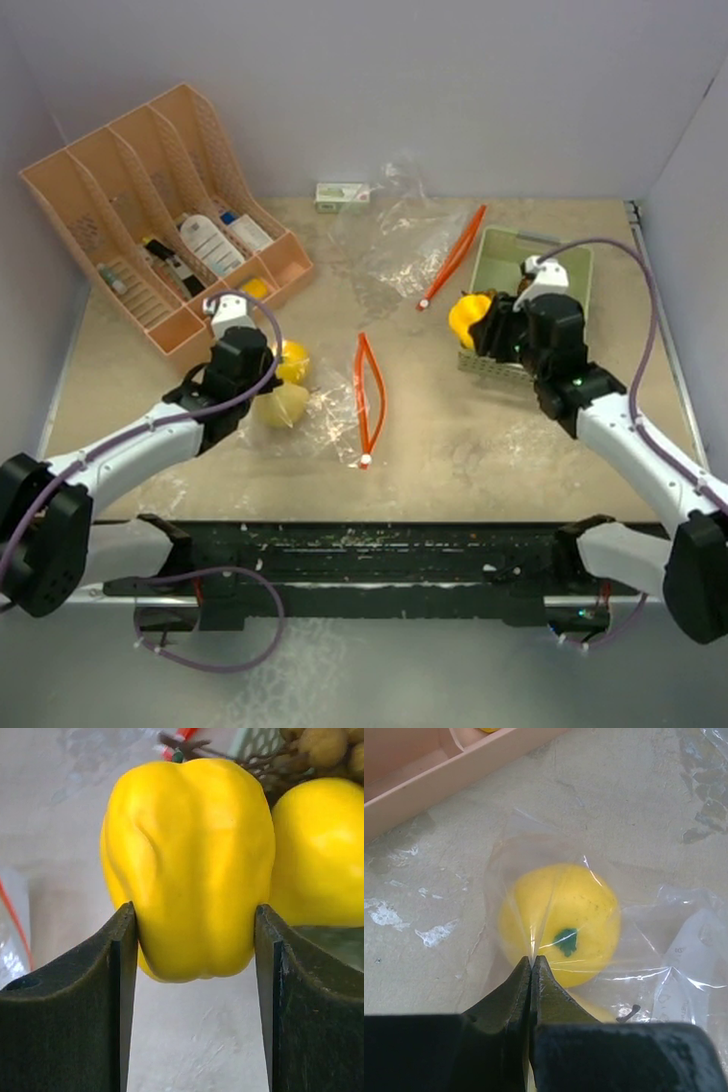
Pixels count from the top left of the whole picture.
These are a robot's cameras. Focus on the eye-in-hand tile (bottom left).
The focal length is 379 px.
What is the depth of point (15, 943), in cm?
34.8
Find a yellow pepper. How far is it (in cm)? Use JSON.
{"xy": [190, 877], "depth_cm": 13.2}
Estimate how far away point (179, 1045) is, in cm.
29.1
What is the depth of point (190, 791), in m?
0.138
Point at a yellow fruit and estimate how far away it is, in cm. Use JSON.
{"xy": [344, 853], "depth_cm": 17.3}
